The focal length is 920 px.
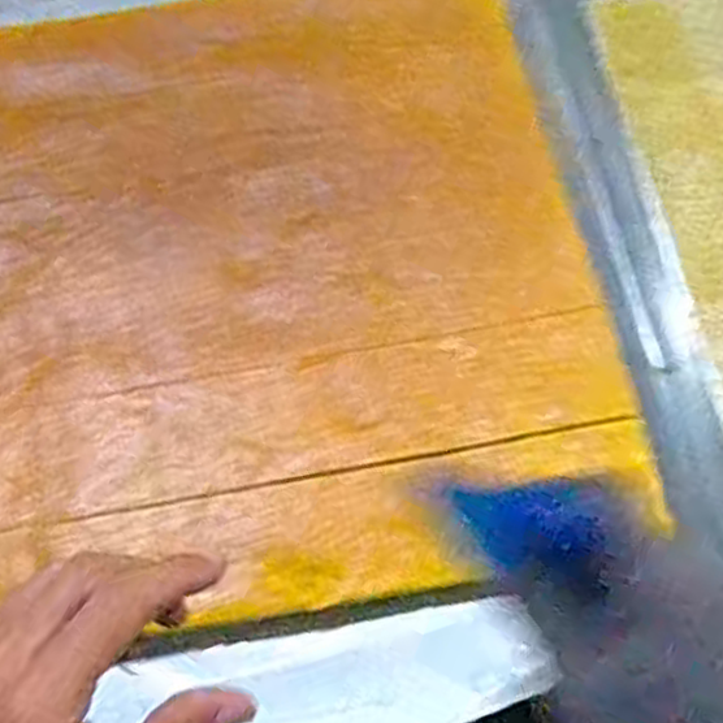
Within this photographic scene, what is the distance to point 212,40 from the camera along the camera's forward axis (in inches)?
25.66

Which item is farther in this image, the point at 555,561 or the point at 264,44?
the point at 264,44

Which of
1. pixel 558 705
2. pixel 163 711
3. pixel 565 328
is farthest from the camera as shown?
pixel 565 328

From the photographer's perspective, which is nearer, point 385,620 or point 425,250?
point 385,620

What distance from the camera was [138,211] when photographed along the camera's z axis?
597 mm

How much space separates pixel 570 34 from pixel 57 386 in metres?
0.431

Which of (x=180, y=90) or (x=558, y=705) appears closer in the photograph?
(x=558, y=705)

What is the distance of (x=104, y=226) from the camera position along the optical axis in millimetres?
592

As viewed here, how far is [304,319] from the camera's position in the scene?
58.3 cm

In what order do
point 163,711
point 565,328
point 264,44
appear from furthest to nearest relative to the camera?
point 264,44, point 565,328, point 163,711

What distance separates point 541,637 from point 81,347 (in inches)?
12.71

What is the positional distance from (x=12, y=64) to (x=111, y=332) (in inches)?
8.18

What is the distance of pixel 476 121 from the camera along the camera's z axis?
2.074 ft

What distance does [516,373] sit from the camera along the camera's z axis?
1.882 ft

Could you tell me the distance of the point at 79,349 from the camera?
0.564 metres

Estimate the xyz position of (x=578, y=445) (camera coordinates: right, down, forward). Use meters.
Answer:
(0.125, 0.049, 0.557)

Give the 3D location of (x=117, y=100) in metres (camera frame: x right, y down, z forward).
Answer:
(-0.168, -0.181, 0.620)

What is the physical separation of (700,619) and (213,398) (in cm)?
29.8

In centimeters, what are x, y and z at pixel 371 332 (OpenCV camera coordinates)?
(0.5, -1.9, 58.3)

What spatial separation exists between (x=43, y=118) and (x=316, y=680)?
0.402 meters

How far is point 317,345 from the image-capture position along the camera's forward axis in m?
0.577

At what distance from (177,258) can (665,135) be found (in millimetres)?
352

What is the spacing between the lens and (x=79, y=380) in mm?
557
